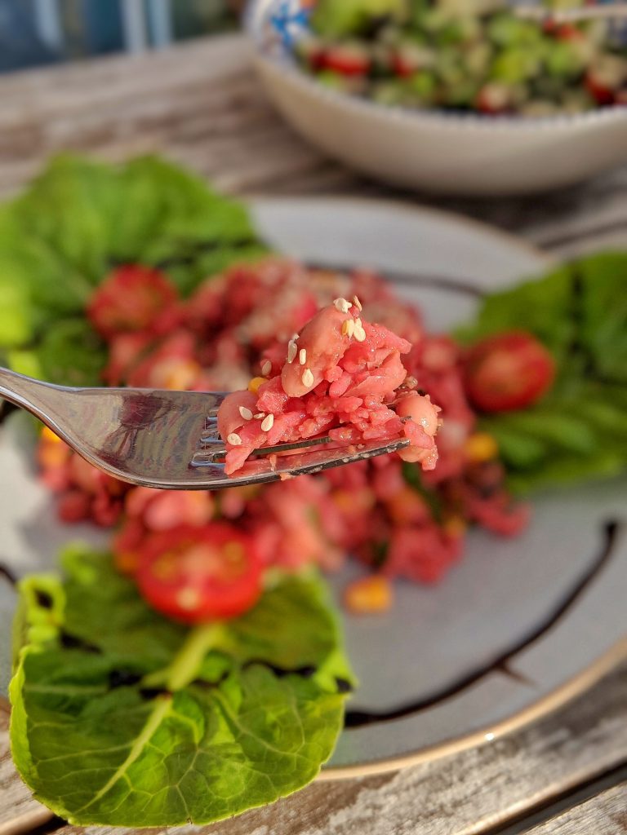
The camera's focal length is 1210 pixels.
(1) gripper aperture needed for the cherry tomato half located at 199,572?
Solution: 2.9cm
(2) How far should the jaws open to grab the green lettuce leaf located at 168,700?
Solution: 7.0cm
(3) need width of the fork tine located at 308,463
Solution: 0.4cm
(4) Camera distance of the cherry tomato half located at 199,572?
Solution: 28.3cm
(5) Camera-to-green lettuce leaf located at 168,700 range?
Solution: 25.7cm
